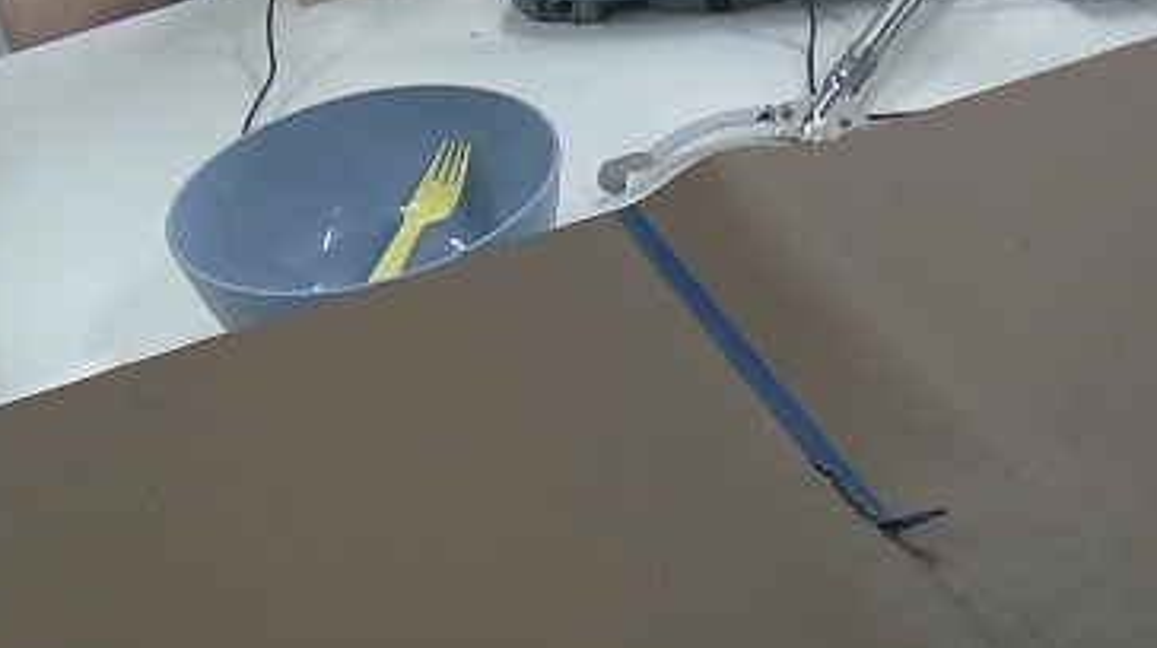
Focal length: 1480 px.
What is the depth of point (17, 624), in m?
0.519
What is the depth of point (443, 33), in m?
1.049
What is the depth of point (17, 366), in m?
0.834
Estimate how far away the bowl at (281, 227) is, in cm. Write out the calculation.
Actual size: about 19.5 cm
Opposite edges: (172, 252), (553, 129)
Apparent size = sqrt((553 - 172)^2 + (252 - 129)^2) = 400 px
Depth = focal length * actual size / apparent size = 1480 * 19.5 / 400 = 72.2 cm
